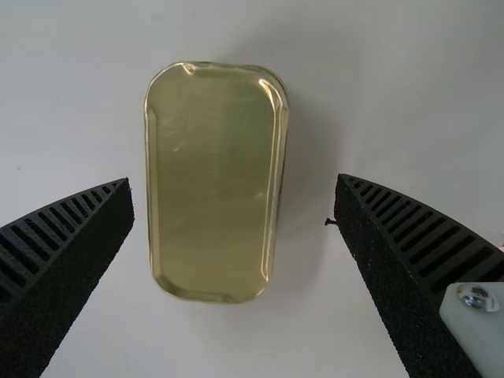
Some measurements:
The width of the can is 2.0 in.
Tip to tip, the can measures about 3.8 in.
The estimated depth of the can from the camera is 4.3 in.
